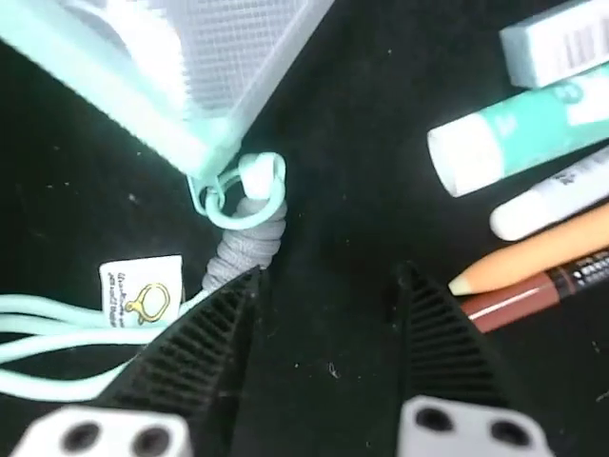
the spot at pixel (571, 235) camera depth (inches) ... 5.2
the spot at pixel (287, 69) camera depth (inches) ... 4.6
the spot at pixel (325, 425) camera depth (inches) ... 6.7
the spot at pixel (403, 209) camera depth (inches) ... 5.4
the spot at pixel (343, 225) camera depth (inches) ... 5.5
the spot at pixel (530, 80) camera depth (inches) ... 4.4
